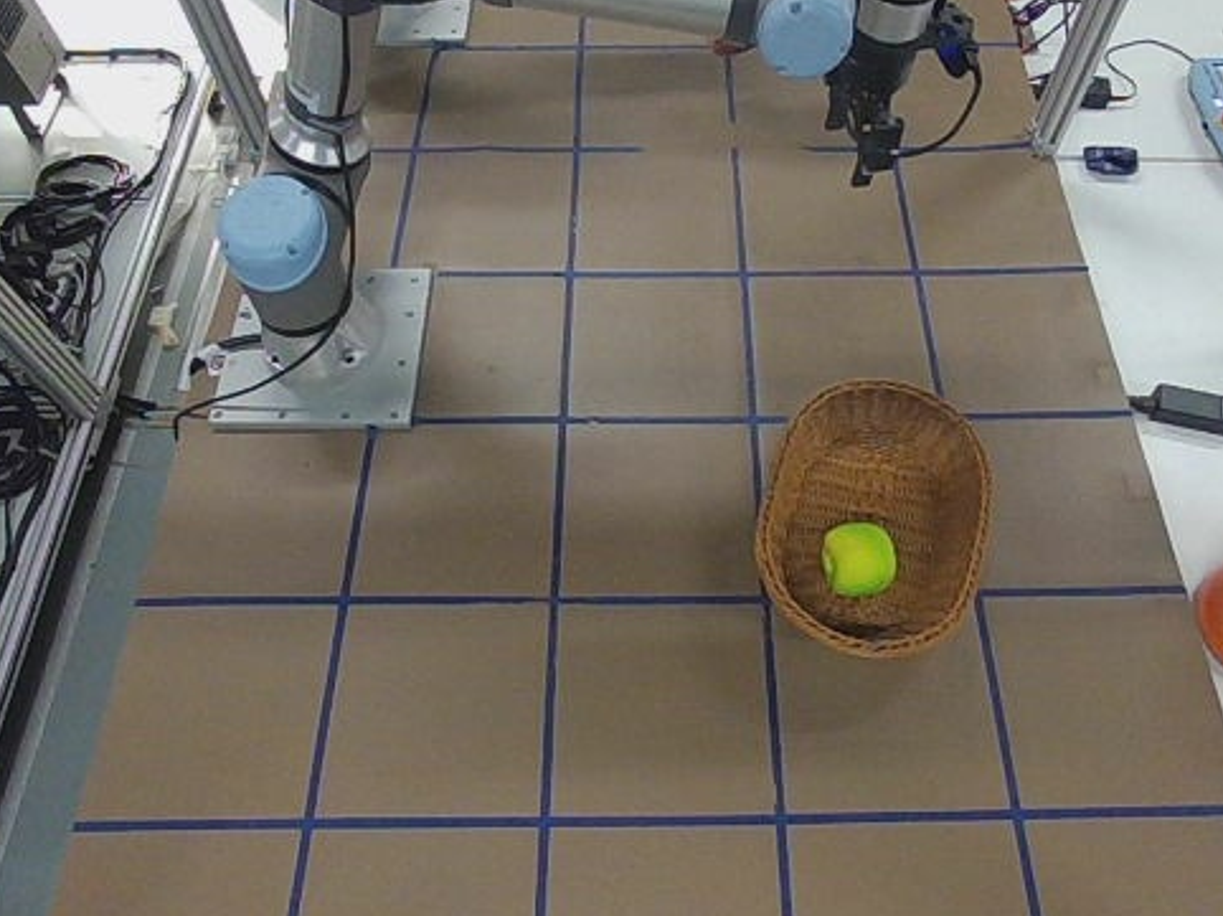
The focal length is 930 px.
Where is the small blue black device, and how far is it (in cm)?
(1097, 158), 149.6 cm
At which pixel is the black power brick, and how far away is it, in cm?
(1181, 407), 125.2 cm
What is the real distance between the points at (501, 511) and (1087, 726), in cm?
69.3
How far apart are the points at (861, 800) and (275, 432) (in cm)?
82.0
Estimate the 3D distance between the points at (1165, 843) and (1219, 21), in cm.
149.9
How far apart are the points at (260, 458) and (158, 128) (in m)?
1.707
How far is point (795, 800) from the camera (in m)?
0.953
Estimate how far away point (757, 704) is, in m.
1.003
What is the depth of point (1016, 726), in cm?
98.8
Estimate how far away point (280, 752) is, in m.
0.982
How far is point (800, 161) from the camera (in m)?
1.403
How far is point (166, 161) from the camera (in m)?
2.340
